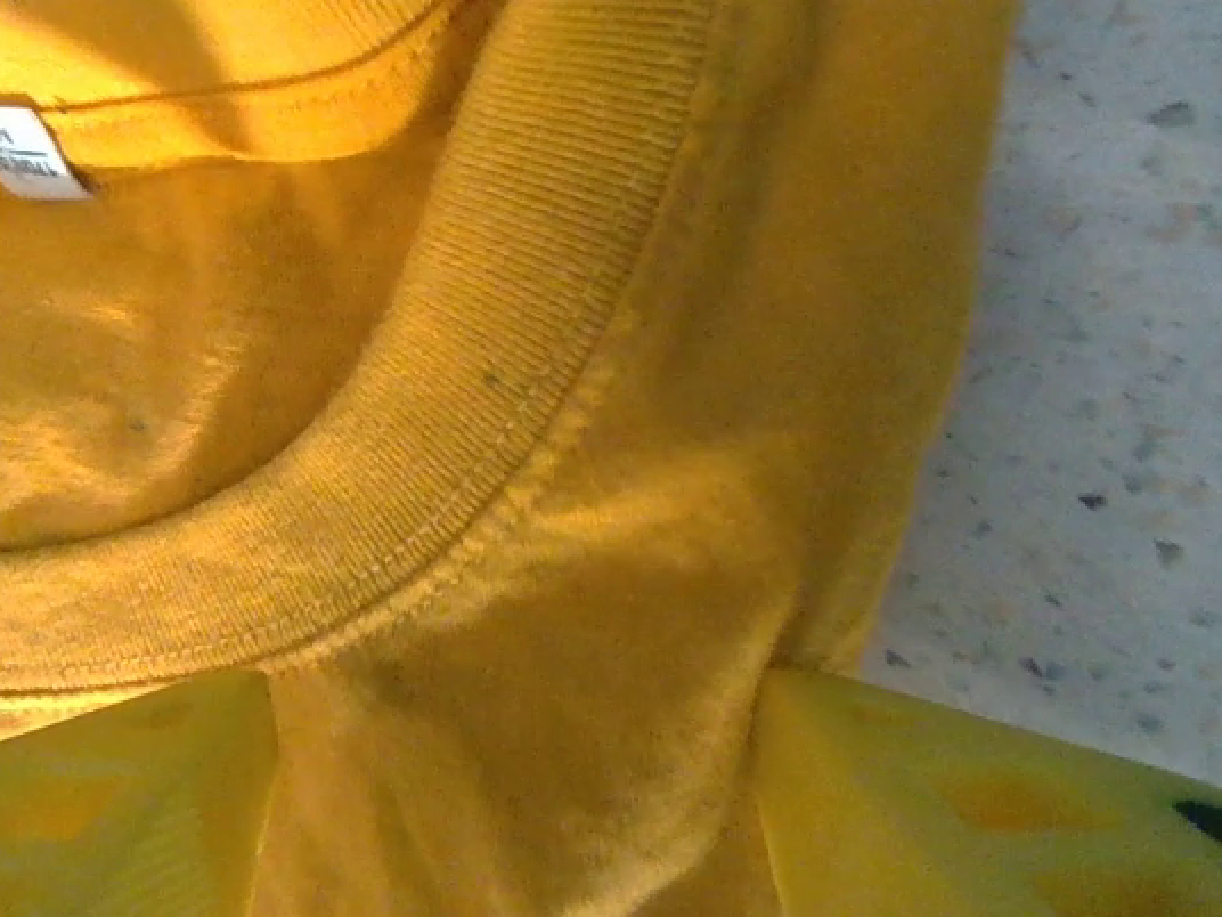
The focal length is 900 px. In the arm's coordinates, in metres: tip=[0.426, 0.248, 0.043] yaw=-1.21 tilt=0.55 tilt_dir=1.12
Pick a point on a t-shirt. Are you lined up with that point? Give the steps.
T-shirt: pixel (685, 110)
Going straight down, the gripper lands at: (534, 690)
Error right in the image ~ 0.017 m
Error up in the image ~ 0.062 m
Image right, in the arm's axes = (cos(yaw), sin(yaw)) = (cos(-1.21), sin(-1.21)) = (0.353, -0.936)
Image up, in the arm's axes = (-sin(yaw), cos(yaw)) = (0.936, 0.353)
Move = error right * image right + error up * image up = 0.017 * (0.353, -0.936) + 0.062 * (0.936, 0.353) = (0.064, 0.006) m
Goal = tip + move = (0.426, 0.248) + (0.064, 0.006) = (0.490, 0.254) m
Distance to move = sqrt(0.064**2 + 0.006**2) = 0.064 m
Lined up (within 0.02 m)? 0.064 >= 0.02, so no
